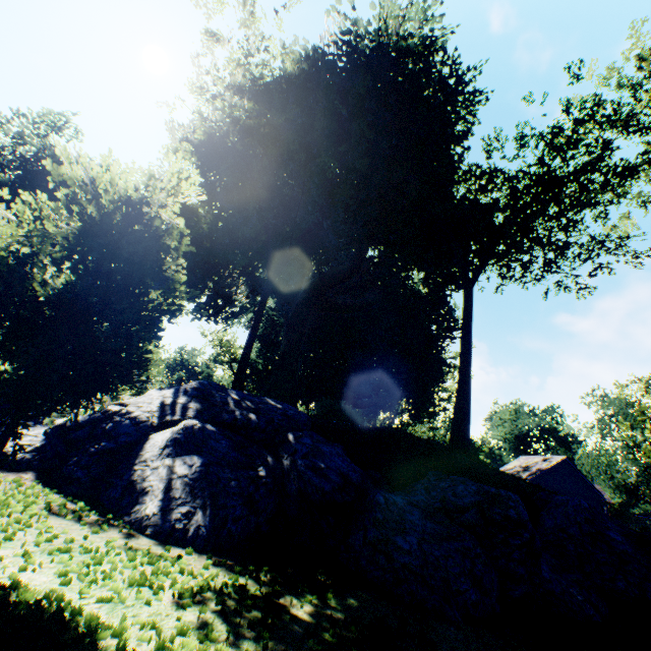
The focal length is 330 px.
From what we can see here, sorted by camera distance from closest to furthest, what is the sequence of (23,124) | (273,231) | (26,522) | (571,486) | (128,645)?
1. (128,645)
2. (26,522)
3. (273,231)
4. (23,124)
5. (571,486)

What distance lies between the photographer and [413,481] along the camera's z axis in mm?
8375

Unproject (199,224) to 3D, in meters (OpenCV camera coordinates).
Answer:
(-8.54, -6.88, 22.12)

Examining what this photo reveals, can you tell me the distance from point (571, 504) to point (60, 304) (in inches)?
505

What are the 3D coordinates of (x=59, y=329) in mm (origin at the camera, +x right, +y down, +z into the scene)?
(-3101, 42, 3795)

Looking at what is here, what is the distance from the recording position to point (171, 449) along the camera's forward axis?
655 cm

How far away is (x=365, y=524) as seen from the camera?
21.2ft

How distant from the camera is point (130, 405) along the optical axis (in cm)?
830

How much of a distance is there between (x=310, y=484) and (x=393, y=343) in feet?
94.9

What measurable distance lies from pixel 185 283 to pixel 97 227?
24.3m

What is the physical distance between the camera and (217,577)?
14.3 feet

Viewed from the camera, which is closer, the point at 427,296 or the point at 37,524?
the point at 37,524

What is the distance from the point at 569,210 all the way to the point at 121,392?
1813 cm

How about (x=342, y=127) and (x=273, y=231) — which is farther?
(x=273, y=231)

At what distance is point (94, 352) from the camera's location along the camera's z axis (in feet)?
13.2

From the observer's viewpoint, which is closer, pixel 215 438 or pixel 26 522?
pixel 26 522

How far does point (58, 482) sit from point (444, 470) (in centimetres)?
897

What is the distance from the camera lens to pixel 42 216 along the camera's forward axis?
4.01 meters

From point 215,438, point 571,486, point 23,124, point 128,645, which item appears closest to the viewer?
point 128,645

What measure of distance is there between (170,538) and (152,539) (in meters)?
0.27

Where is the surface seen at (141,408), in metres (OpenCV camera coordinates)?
(-4.61, 2.08, 8.17)

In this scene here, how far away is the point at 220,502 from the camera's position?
5.84m

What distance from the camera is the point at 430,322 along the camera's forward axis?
3156 cm
